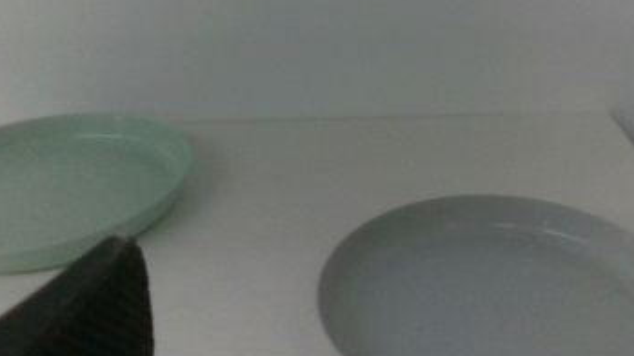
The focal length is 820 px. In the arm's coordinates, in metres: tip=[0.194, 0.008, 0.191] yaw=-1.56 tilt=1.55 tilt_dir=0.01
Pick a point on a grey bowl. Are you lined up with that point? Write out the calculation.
Grey bowl: at (493, 295)
Going straight down, the gripper lands: below the picture
Gap right in the picture ≈ 0.066 m
Gap up in the picture ≈ 0.267 m
Picture right, in the arm's axes = (cos(yaw), sin(yaw)) = (cos(-1.56), sin(-1.56)) = (0.011, -1.000)
Picture up, in the arm's axes = (-sin(yaw), cos(yaw)) = (1.000, 0.011)
Move = gap right * picture right + gap up * picture up = 0.066 * (0.011, -1.000) + 0.267 * (1.000, 0.011) = (0.268, -0.063) m
New position = tip + move = (0.194, 0.008) + (0.268, -0.063) = (0.462, -0.055) m
Length of the move = sqrt(0.268^2 + (-0.063)^2) = 0.275 m
Lined up (within 0.02 m)? 0.275 >= 0.02, so no
